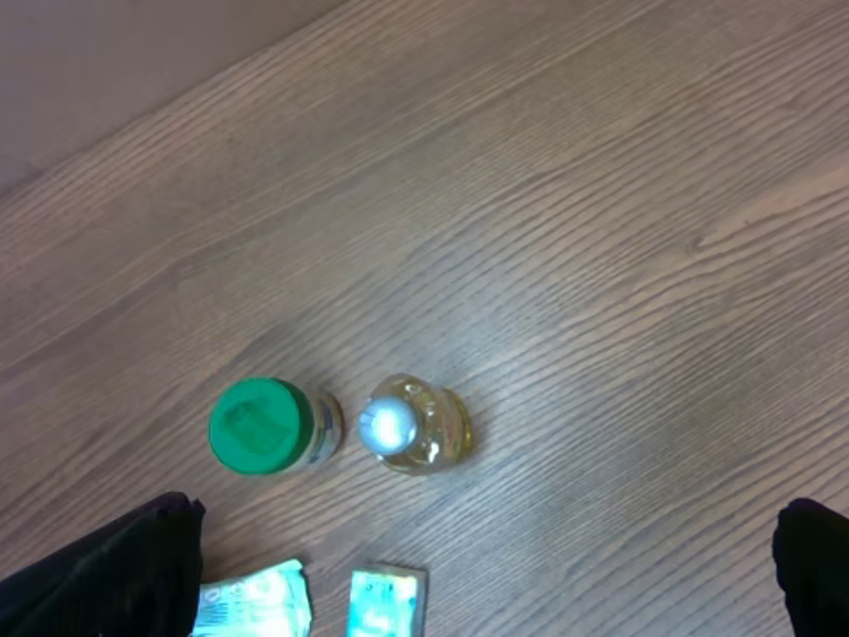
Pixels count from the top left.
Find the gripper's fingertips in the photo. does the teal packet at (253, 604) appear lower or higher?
In the photo, the teal packet at (253, 604) appears lower than the gripper's fingertips.
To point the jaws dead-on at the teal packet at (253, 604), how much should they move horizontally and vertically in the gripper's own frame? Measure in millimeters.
You'd move 185mm to the left and 296mm down.
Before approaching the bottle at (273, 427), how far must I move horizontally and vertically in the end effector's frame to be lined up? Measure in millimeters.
The gripper should go 156mm to the left and 157mm down.
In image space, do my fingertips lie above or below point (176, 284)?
The fingertips appear below point (176, 284) in the 2D image.
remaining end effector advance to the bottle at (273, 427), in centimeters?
24.7cm from the fingertips.
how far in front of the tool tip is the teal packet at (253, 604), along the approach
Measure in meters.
I'd say 0.221m.
